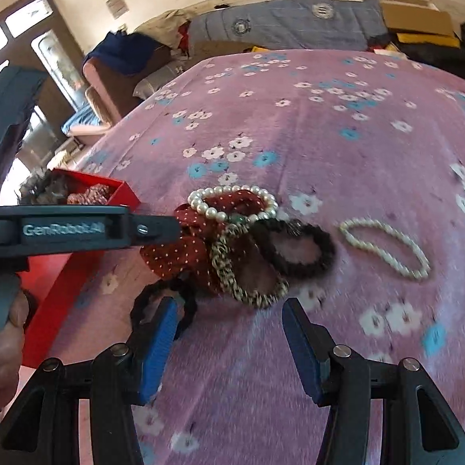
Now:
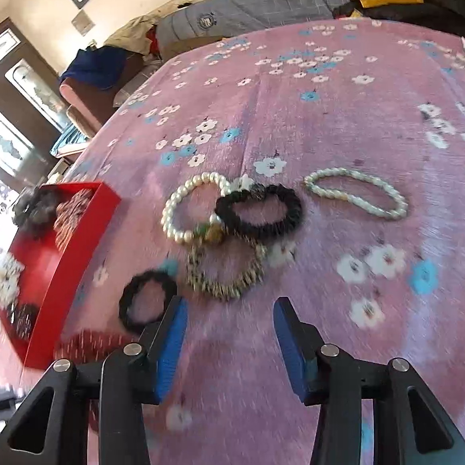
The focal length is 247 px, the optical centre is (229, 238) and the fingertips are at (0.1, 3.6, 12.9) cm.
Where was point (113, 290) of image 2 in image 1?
[123, 301]
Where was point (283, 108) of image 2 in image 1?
[322, 141]
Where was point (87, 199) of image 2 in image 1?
[104, 197]
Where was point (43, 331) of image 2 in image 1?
[41, 327]
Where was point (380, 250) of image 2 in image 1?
[400, 308]
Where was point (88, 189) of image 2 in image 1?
[105, 186]
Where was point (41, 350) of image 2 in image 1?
[36, 347]
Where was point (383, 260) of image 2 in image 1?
[402, 318]
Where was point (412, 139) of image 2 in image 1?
[442, 200]
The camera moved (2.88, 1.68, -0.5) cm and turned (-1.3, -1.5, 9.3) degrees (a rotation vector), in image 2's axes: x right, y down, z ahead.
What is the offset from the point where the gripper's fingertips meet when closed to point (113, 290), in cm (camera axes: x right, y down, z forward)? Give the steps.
Same point in image 1: (123, 301)
Lens distortion: too large to triangulate
Estimated depth: about 20.6 cm
Right of the camera: about -10.6 cm
Down from the camera: about 4.8 cm
From the fingertips = (right, down, depth) - fingertips = (-10.6, 4.8, 20.6) - (0.1, 3.6, 12.9) = (-10.7, 1.2, 7.7) cm
If I closed now, would that point be between the fingertips? no
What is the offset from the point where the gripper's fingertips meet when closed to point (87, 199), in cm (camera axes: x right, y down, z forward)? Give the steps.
Same point in image 1: (104, 197)
Lens distortion: too large to triangulate
Estimated depth: about 25.0 cm
Right of the camera: about -16.6 cm
Down from the camera: about -4.6 cm
From the fingertips = (right, down, depth) - fingertips = (-16.6, -4.6, 25.0) - (0.1, 3.6, 12.9) = (-16.7, -8.2, 12.1) cm
If I closed now, would that point be between the fingertips? no
